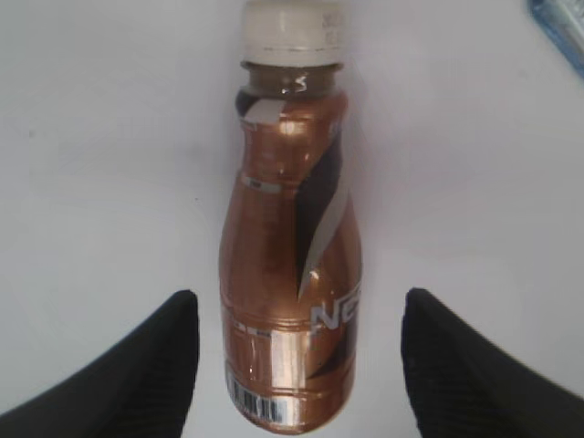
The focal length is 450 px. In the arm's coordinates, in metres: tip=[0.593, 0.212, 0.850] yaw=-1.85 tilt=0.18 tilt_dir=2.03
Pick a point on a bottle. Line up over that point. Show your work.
Bottle: at (290, 242)
Spot straight below the gripper: (313, 254)
Offset right in the image ≈ -0.007 m
Offset up in the image ≈ 0.004 m
Image right, in the arm's axes = (cos(yaw), sin(yaw)) = (cos(-1.85), sin(-1.85)) = (-0.276, -0.961)
Image up, in the arm's axes = (-sin(yaw), cos(yaw)) = (0.961, -0.276)
Move = offset right × image right + offset up × image up = -0.007 × (-0.276, -0.961) + 0.004 × (0.961, -0.276) = (0.006, 0.006) m
Target = tip + move = (0.593, 0.212) + (0.006, 0.006) = (0.599, 0.218) m
Length of the move = √(0.006² + 0.006²) = 0.008 m
Lined up to begin with (within 0.02 m)? 0.008 < 0.02, so yes
